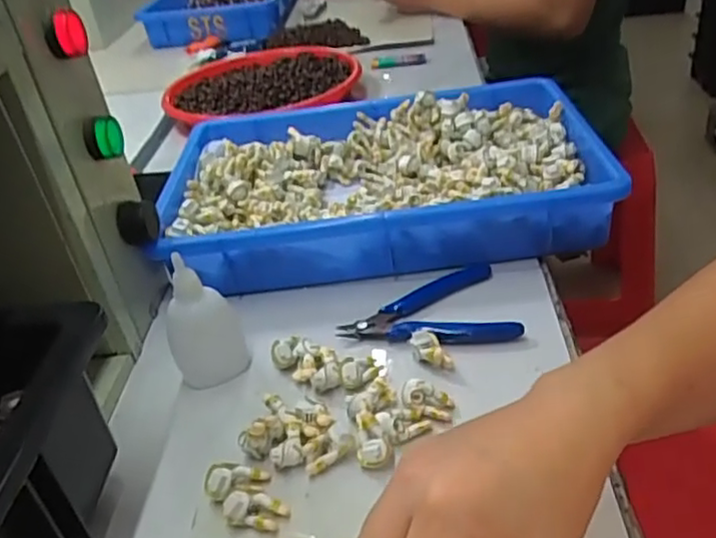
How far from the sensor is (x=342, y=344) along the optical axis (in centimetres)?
45.5

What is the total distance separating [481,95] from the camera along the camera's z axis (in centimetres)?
65.9

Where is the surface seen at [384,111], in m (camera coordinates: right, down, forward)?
(0.027, -0.158, 0.662)

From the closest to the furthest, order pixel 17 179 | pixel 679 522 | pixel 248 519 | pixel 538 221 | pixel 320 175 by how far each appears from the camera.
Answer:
1. pixel 248 519
2. pixel 17 179
3. pixel 538 221
4. pixel 679 522
5. pixel 320 175

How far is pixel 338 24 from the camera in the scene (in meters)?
1.13

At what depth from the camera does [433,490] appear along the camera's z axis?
23.7cm

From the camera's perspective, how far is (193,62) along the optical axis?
1084 millimetres

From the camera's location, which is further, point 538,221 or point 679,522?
point 679,522

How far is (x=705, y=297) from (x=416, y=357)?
17.7 centimetres

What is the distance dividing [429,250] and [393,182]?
0.396 feet

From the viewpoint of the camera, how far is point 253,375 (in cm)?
45.1

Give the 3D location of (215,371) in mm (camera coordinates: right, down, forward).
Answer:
(-94, 68, 445)

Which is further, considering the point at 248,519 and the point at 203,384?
the point at 203,384

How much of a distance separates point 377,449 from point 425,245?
0.620ft

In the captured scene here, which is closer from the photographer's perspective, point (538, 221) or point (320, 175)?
point (538, 221)

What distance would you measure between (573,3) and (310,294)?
0.75 metres

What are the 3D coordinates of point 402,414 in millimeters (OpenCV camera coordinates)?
(26, 85, 385)

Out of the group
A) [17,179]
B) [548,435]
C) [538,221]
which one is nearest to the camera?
[548,435]

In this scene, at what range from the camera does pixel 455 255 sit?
1.672 feet

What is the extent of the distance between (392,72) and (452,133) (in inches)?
14.22

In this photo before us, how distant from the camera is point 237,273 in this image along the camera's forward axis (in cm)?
51.1

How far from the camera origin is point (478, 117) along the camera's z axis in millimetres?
617

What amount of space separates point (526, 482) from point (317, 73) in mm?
728
